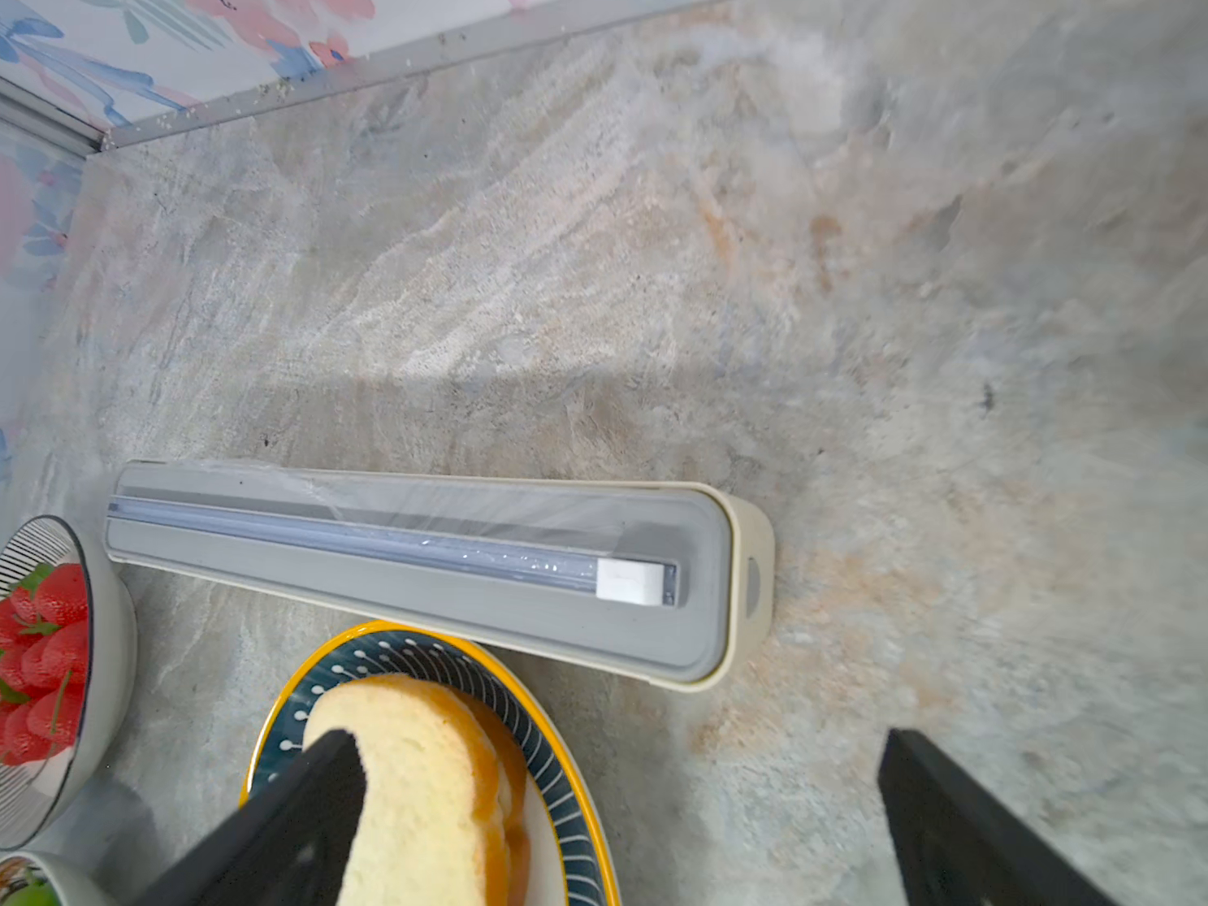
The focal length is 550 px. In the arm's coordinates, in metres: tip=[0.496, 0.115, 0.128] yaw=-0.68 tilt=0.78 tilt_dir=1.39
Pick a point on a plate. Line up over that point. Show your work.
Plate: pixel (570, 899)
Spot straight below the gripper: (771, 662)
Error right in the image ≈ -0.069 m
Error up in the image ≈ -0.077 m
Image right, in the arm's axes = (cos(yaw), sin(yaw)) = (cos(-0.68), sin(-0.68)) = (0.778, -0.629)
Image up, in the arm's axes = (-sin(yaw), cos(yaw)) = (0.629, 0.778)
Move = error right × image right + error up × image up = -0.069 × (0.778, -0.629) + (-0.077) × (0.629, 0.778) = (-0.102, -0.017) m
New position = tip + move = (0.496, 0.115) + (-0.102, -0.017) = (0.394, 0.098) m
Distance to move = √((-0.102)² + (-0.017)²) = 0.103 m
Lined up before the move (within 0.02 m)? 0.103 ≥ 0.02, so no
